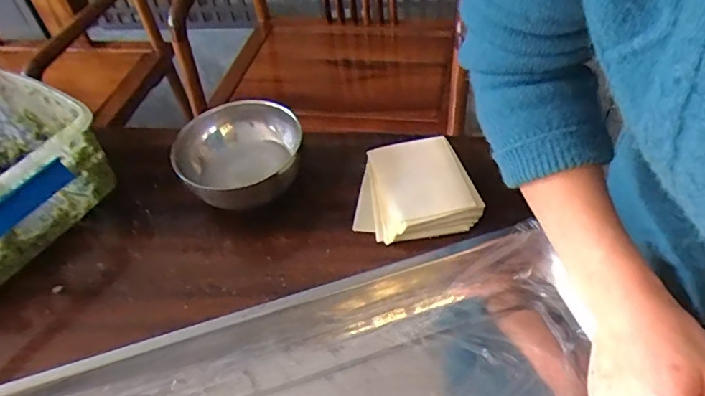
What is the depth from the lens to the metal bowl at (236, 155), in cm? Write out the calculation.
Opposite edges: (169, 154), (299, 154)
Physical span parallel to the image plane ≈ 14.1 cm
Apparent span = 299 - 169 = 130 px
Focal length ≈ 500 px
Depth = focal length × physical span / apparent span = 500 × 14.1 / 130 = 54.2 cm
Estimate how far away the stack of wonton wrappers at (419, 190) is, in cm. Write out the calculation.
Opposite edges: (356, 205), (485, 205)
Physical span parallel to the image plane ≈ 13.6 cm
Apparent span = 485 - 356 = 129 px
Depth = focal length × physical span / apparent span = 500 × 13.6 / 129 = 52.7 cm
